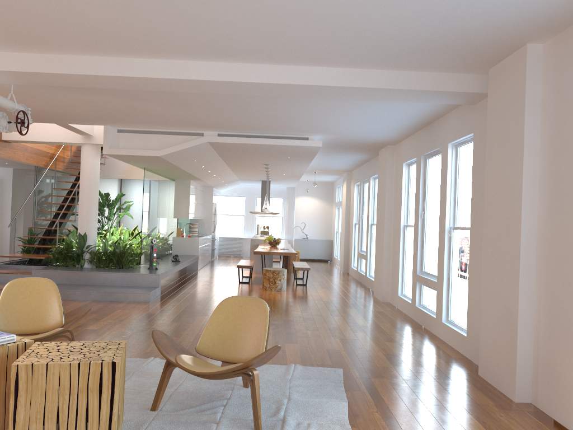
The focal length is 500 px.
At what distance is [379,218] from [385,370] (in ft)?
15.7

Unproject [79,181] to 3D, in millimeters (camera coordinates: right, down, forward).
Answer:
(-4232, -691, 10130)

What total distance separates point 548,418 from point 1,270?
8250 millimetres

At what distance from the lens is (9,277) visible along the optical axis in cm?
816

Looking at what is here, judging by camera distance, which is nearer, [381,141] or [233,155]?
[381,141]

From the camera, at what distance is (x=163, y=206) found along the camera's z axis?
11.4 metres

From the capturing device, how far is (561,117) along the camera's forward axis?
3596 millimetres

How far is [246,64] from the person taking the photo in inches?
183

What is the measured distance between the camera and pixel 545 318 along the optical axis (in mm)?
3706

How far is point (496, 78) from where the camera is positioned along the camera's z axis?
173 inches

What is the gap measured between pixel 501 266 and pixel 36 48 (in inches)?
177

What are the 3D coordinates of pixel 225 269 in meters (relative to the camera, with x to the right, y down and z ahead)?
(-1.62, 1.42, 13.08)

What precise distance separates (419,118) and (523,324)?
127 inches

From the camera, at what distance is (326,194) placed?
1723 cm

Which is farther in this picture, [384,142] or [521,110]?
[384,142]

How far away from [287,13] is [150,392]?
2946 mm

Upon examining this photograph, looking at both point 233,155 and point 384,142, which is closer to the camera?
point 384,142

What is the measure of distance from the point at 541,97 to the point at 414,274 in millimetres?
3703

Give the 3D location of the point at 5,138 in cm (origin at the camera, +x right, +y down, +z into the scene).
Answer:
(-498, -136, 879)

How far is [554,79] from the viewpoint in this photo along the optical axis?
3707 millimetres

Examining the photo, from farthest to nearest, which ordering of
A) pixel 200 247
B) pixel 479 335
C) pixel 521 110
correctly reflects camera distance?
pixel 200 247
pixel 479 335
pixel 521 110

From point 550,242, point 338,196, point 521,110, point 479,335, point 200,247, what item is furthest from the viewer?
point 338,196

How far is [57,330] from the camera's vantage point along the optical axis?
4.00 meters
